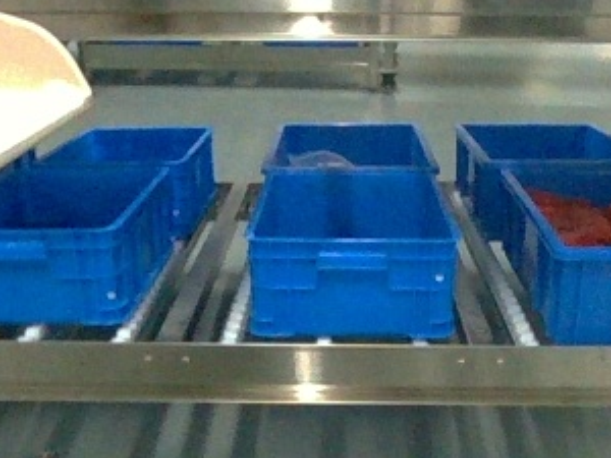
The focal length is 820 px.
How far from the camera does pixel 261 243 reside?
1228 millimetres

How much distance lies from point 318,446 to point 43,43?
129.3 centimetres

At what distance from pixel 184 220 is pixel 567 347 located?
0.847 m

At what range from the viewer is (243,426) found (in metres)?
1.615

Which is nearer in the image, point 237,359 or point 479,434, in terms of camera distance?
point 237,359

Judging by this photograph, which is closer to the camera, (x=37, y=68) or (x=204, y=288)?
(x=37, y=68)

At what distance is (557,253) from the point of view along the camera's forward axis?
3.899 feet

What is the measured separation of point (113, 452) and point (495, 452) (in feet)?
2.402

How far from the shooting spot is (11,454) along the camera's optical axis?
1.567 m

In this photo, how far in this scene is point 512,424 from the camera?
1575 mm

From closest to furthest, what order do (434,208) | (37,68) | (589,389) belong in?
(37,68), (589,389), (434,208)

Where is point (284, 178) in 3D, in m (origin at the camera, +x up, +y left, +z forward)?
(0.097, 0.042, 1.612)

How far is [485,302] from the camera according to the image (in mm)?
1421

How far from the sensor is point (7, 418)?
1668 millimetres

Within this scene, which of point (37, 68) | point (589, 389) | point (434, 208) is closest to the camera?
point (37, 68)

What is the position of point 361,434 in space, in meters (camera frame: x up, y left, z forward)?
(-0.403, -0.109, 1.573)

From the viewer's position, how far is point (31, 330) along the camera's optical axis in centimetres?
134.1

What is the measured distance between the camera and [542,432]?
5.102ft

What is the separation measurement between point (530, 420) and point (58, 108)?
4.526 feet

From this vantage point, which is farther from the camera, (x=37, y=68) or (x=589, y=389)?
(x=589, y=389)

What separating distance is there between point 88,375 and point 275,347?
0.954 feet

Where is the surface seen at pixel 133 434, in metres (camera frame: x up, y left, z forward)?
(-0.409, 0.341, 1.603)

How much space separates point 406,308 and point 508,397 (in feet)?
0.680
